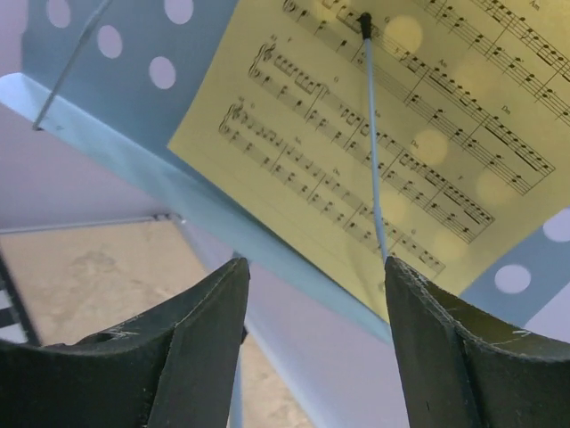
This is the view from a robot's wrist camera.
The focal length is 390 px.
Prompt: Let me know the depth of the spot at column 43, row 36.
Response: 28.9 centimeters

Prompt: The spot at column 156, row 363 is how far from the camera?
Response: 6.6 centimeters

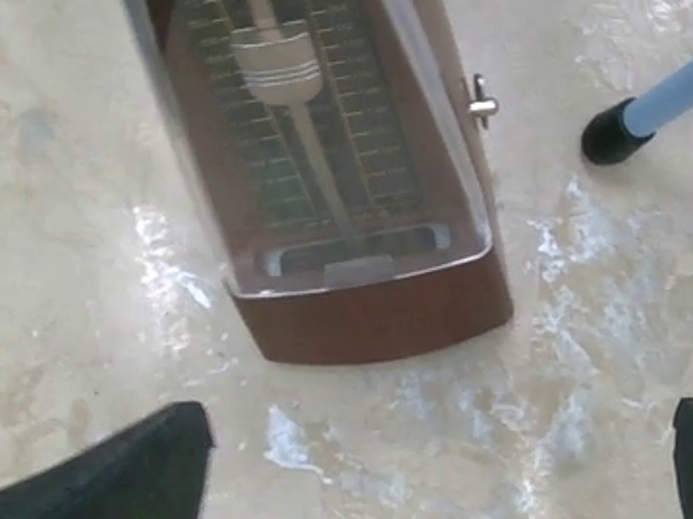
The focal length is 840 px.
Prompt: Let me know the depth of the spot at column 35, row 128.
Response: 35.2 centimeters

Prompt: The spot at column 114, row 384 is how far from the camera?
Response: 32.1 centimeters

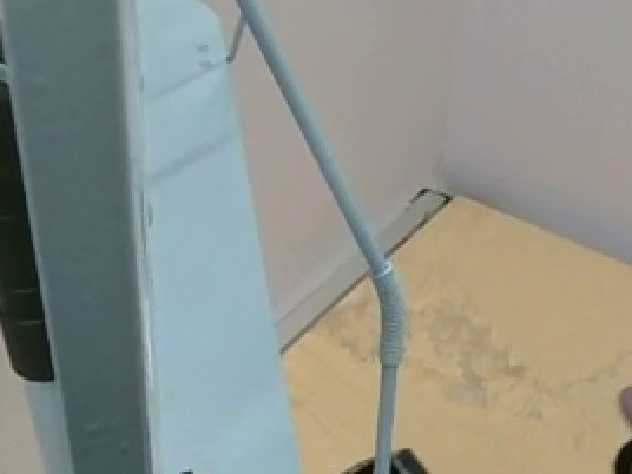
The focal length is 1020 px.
Prompt: Let me know the depth of the spot at column 543, row 385.
Response: 85.6 centimeters

Prompt: The spot at column 446, row 385 is how far from the camera?
Response: 85.4 centimeters

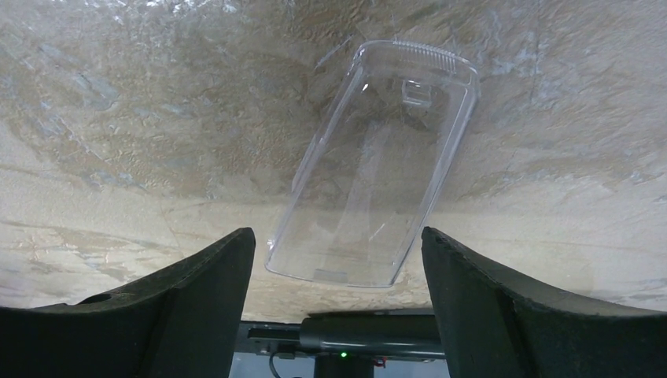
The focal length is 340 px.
Prompt: Let me know the depth of the spot at column 445, row 176.
Response: 14.2 centimeters

Prompt: The spot at column 141, row 47 is how far from the camera?
Response: 10.1 centimeters

